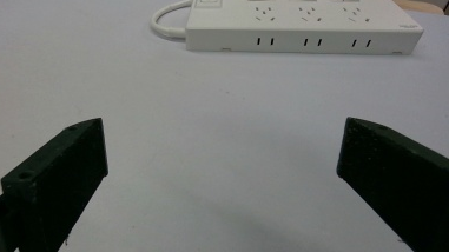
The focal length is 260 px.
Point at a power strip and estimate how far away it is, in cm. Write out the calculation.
Position in the image: (349, 24)
Opposite edges: (188, 22), (417, 24)
Span in the image = √((417 - 188)² + (24 - 22)²) = 229 px
True span ≈ 21.1 cm
Distance from the camera = focal length · true span / span in the image = 260 · 21.1 / 229 = 24.0 cm
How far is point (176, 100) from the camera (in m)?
0.205
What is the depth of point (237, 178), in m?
0.153
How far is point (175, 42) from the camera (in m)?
0.271
